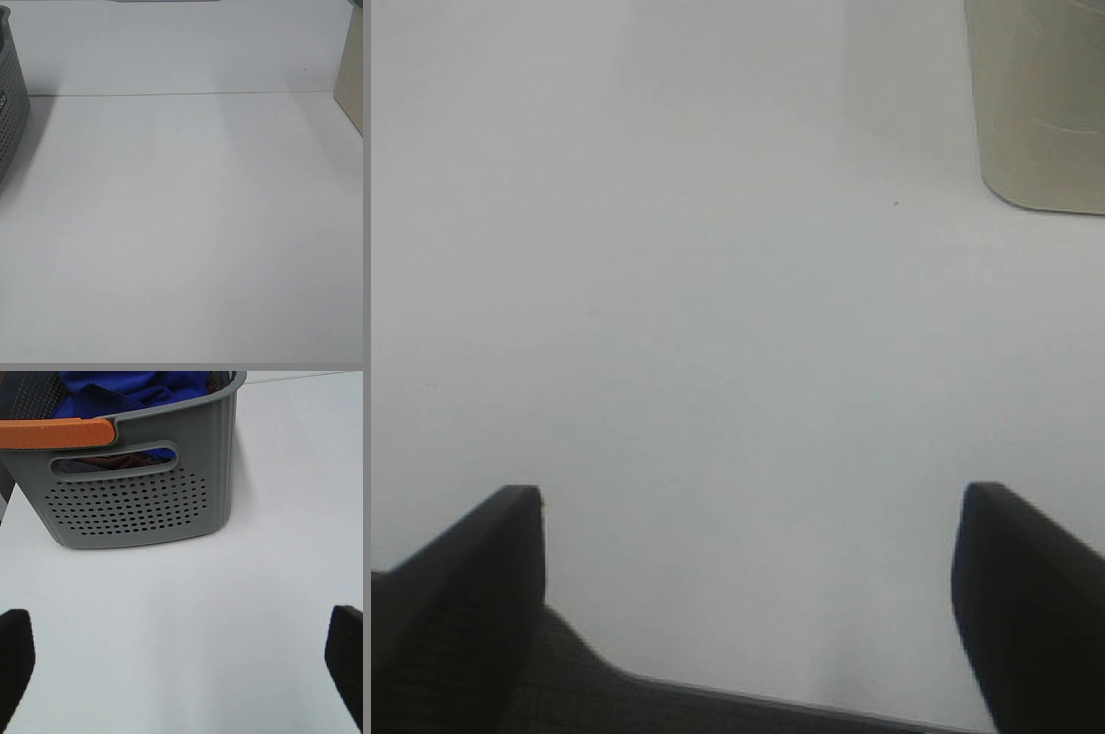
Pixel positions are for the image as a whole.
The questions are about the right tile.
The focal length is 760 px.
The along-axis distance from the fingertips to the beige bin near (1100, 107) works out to twenty-nine centimetres.
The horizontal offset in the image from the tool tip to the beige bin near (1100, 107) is eighteen centimetres to the right.
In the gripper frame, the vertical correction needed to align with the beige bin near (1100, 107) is four centimetres up.
